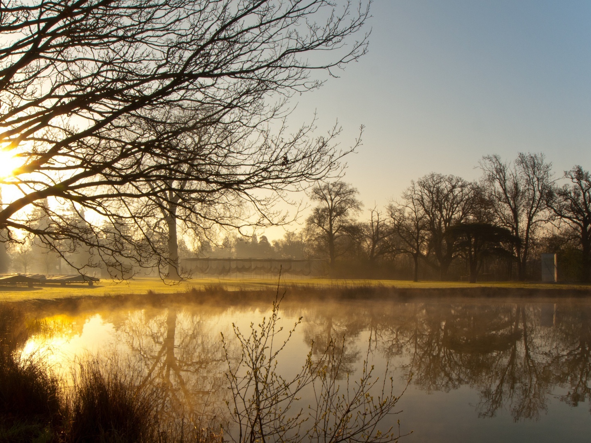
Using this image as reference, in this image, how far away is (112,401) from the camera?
4.31 metres

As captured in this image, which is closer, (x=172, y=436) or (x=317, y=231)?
(x=172, y=436)

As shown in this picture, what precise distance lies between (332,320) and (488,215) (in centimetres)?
2968

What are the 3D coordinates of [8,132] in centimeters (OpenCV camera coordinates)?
(-390, -120, 668)

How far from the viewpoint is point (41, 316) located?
40.5 ft

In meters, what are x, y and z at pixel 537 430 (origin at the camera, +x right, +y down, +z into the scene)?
(2.64, 2.29, 5.31)

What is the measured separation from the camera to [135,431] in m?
4.09

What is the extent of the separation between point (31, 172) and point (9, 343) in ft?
7.63

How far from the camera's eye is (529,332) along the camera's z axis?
12.1m

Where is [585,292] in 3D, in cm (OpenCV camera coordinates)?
(1369, 336, 2293)

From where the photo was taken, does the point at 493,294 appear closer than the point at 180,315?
No

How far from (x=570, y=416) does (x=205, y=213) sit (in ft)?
17.8

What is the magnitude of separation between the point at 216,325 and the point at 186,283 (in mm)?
12615

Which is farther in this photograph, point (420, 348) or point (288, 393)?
point (420, 348)

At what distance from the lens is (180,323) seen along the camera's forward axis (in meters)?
12.3

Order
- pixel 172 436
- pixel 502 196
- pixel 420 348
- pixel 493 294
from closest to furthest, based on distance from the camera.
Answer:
pixel 172 436 < pixel 420 348 < pixel 493 294 < pixel 502 196

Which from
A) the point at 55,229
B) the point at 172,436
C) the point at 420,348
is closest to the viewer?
the point at 172,436

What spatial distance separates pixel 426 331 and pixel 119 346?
698 cm

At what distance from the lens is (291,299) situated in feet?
62.5

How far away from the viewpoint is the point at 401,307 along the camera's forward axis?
57.5ft

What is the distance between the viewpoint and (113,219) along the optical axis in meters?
7.62

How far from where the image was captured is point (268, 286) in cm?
2380

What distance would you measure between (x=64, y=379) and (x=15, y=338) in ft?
8.80
